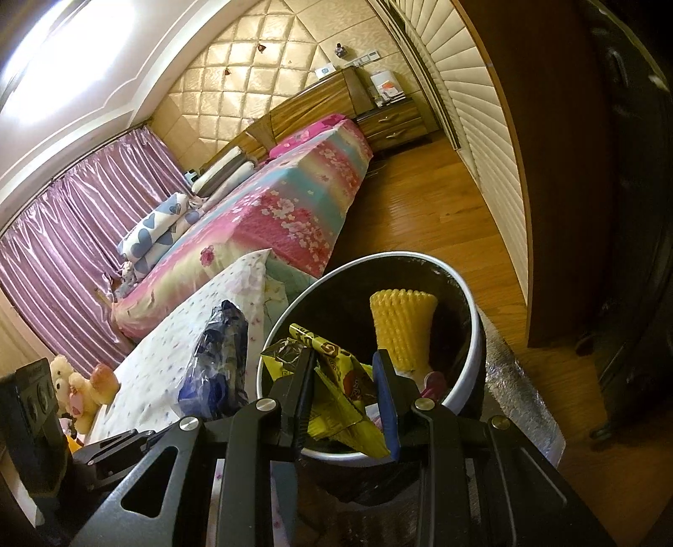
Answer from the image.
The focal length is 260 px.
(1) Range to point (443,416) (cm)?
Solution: Point (443,416) sits about 6.9 cm away.
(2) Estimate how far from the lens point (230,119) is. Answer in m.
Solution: The depth is 2.082 m.
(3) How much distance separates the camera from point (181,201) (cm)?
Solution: 148.5 cm.
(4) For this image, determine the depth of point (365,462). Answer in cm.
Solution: About 12.2 cm.
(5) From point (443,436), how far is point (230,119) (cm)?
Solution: Close to 295.1 cm.
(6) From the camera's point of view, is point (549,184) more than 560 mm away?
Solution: no
